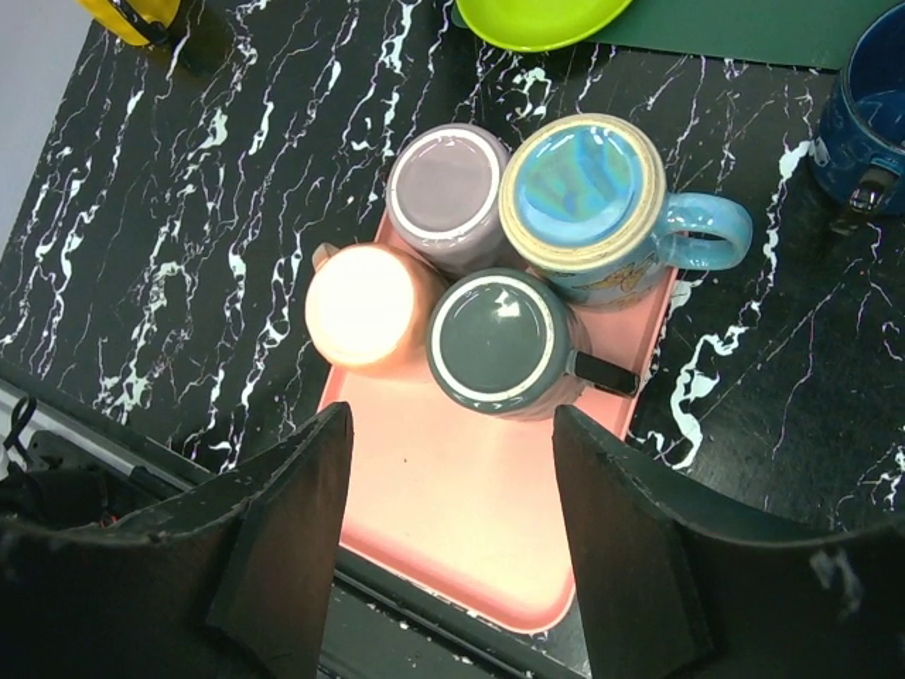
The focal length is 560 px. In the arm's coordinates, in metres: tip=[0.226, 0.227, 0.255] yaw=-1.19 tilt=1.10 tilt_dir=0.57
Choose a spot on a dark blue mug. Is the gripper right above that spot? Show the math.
Dark blue mug: pixel (859, 144)
Spot straight below the gripper: (585, 439)
Error right in the image ≈ 0.155 m
Error up in the image ≈ 0.139 m
Image right, in the arm's axes = (cos(yaw), sin(yaw)) = (cos(-1.19), sin(-1.19)) = (0.372, -0.928)
Image up, in the arm's axes = (-sin(yaw), cos(yaw)) = (0.928, 0.372)
Move = error right * image right + error up * image up = 0.155 * (0.372, -0.928) + 0.139 * (0.928, 0.372) = (0.187, -0.092) m
Goal = tip + move = (0.226, 0.227) + (0.187, -0.092) = (0.413, 0.135) m
Length of the move = sqrt(0.187^2 + (-0.092)^2) = 0.208 m
Lined up (within 0.02 m)? 0.208 >= 0.02, so no
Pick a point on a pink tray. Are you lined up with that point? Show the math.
Pink tray: pixel (454, 495)
Spot straight below the gripper: (585, 439)
Error right in the image ≈ -0.093 m
Error up in the image ≈ -0.037 m
Image right, in the arm's axes = (cos(yaw), sin(yaw)) = (cos(-1.19), sin(-1.19)) = (0.372, -0.928)
Image up, in the arm's axes = (-sin(yaw), cos(yaw)) = (0.928, 0.372)
Move = error right * image right + error up * image up = -0.093 * (0.372, -0.928) + (-0.037) * (0.928, 0.372) = (-0.069, 0.073) m
Goal = tip + move = (0.226, 0.227) + (-0.069, 0.073) = (0.157, 0.300) m
Length of the move = sqrt((-0.069)^2 + 0.073^2) = 0.100 m
Lined up (within 0.02 m)? 0.100 >= 0.02, so no
